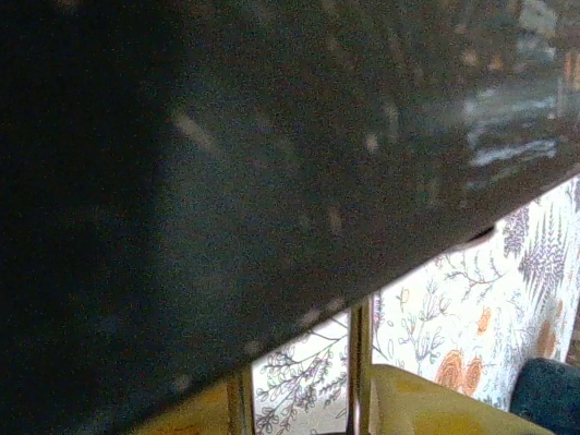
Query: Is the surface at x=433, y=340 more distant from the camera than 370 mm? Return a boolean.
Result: false
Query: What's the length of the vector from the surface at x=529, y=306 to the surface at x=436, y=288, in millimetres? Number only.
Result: 190
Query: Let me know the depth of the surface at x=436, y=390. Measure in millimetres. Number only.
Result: 75
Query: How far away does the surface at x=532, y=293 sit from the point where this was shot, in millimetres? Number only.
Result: 358
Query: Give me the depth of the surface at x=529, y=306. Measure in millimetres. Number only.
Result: 358
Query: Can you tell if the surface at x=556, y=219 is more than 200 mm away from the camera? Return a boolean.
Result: true
